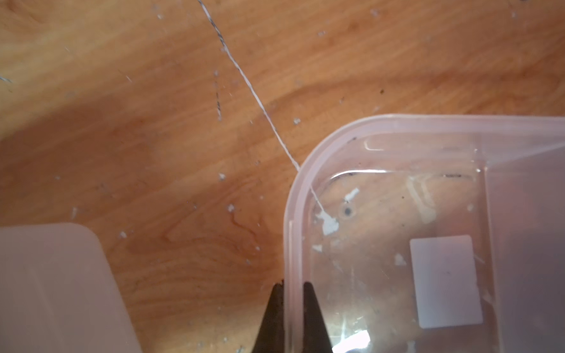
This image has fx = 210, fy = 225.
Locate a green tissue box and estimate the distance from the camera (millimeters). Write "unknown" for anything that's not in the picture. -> unknown
